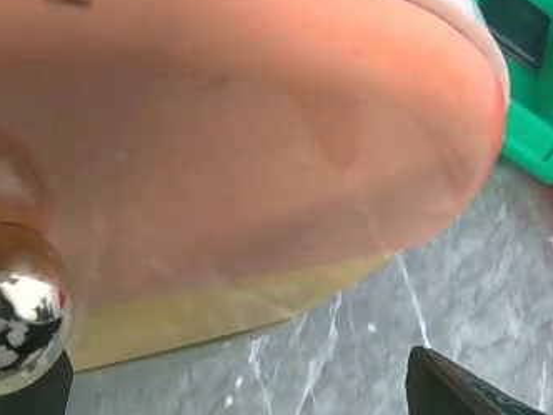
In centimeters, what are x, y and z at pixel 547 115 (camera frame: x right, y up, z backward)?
(18.3, 6.1, -45.4)

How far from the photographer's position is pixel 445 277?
390 millimetres

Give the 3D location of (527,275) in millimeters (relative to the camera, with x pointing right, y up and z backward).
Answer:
(160, -44, -419)

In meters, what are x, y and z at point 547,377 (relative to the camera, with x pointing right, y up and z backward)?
(0.166, -0.104, -0.392)

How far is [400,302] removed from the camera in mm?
369

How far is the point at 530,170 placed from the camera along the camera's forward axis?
427 millimetres

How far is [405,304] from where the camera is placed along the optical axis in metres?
0.370

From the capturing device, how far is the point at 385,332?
35.7 cm

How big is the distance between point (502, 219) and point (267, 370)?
7.92 inches

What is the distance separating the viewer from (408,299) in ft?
1.223

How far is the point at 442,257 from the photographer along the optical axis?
15.55 inches

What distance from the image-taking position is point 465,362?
0.371 meters

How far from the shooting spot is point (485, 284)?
401 mm
